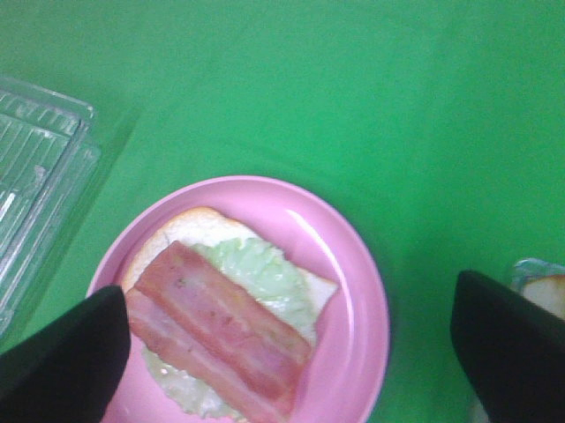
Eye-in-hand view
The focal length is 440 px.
Left or right of the claw is the bacon strip near column 242, row 337? Use a full sentence. In the photo, the bacon strip near column 242, row 337 is found to the left of the gripper.
the move, not forward, that aims the claw at the plate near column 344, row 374? Use a full sentence. The planar move that aligns the end effector with the plate is 1.8 in to the right and 6.0 in down.
Still short of the bacon strip near column 242, row 337 after the jaws advance 3 in straight ahead? True or false? true
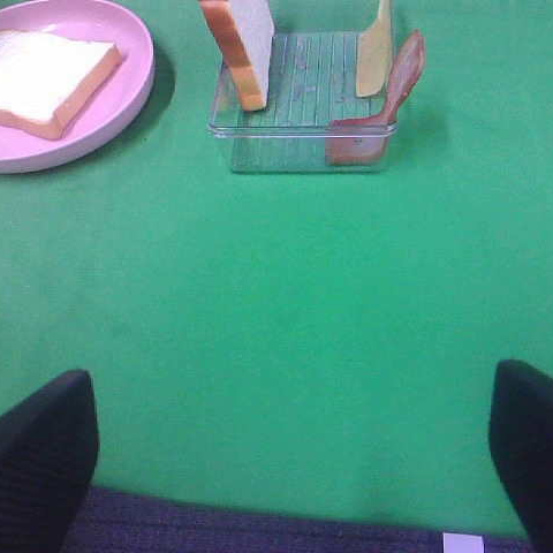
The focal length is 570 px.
Left or right of the claw is the bread near column 28, row 81? Use a full sentence. In the photo, the bread near column 28, row 81 is found to the left of the gripper.
Still short of the bread near column 28, row 81 after the jaws advance 8 in straight ahead? True or false? true
